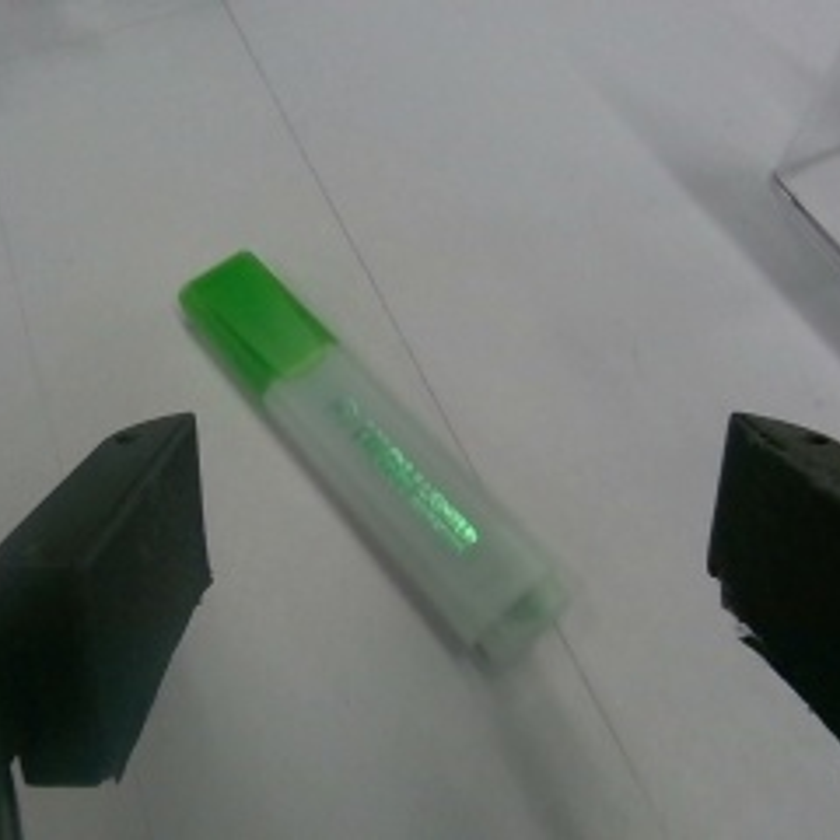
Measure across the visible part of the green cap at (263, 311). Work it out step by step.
Physical span: about 2.2 cm
Opposite edges: (222, 353), (286, 289)
Span in pixels = sqrt((286 - 222)^2 + (353 - 289)^2) = 91 px
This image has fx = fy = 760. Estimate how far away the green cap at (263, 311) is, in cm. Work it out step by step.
Distance from the camera = focal length * physical span / span in pixels = 760 * 2.2 / 91 = 18.4 cm
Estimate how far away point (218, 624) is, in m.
0.16
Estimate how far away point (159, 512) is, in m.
0.08
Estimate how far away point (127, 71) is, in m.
0.25
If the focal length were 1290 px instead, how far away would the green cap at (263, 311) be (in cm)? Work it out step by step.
Distance from the camera = focal length * physical span / span in pixels = 1290 * 2.2 / 91 = 31.2 cm
